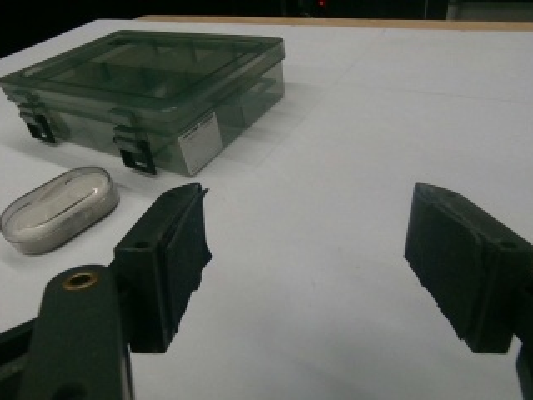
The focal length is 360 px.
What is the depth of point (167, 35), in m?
0.334
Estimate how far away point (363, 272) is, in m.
0.165
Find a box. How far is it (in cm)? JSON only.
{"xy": [147, 115], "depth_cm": 21.2}
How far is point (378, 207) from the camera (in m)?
0.195
